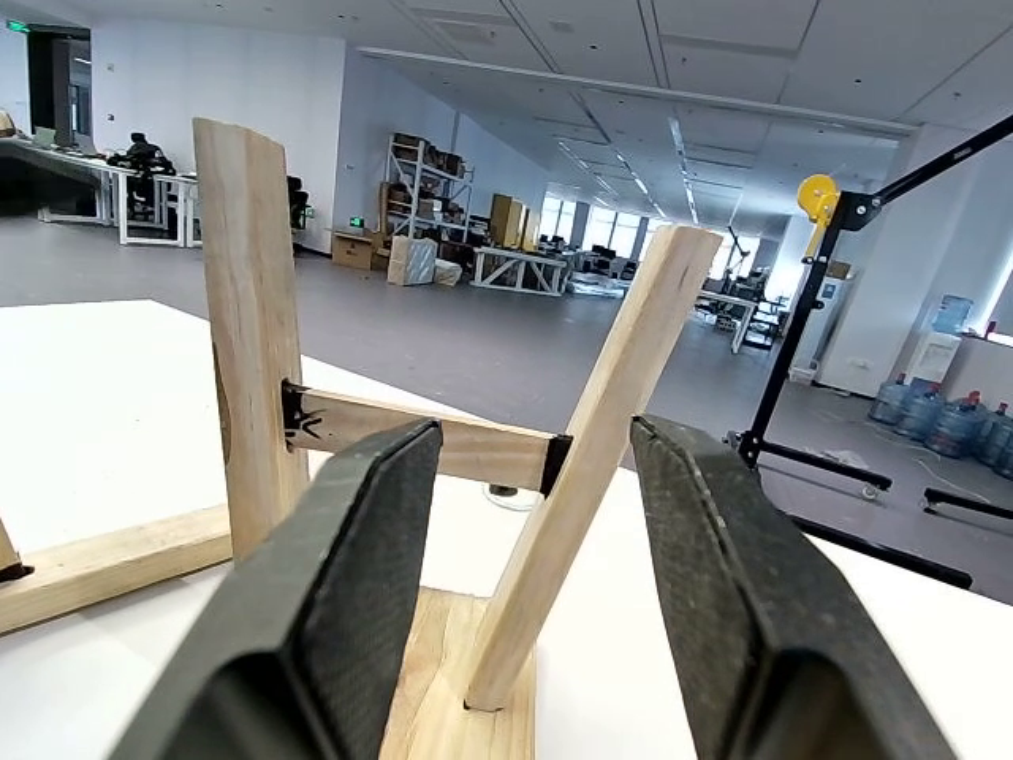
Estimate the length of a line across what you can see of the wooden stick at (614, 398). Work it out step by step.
Actual span ≈ 20.9 cm
Opposite edges: (474, 706), (692, 228)
Span in pixels = sqrt((692 - 474)^2 + (706 - 228)^2) = 525 px
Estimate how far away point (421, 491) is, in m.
0.092
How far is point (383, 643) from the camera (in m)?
0.073
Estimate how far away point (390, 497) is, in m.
0.076
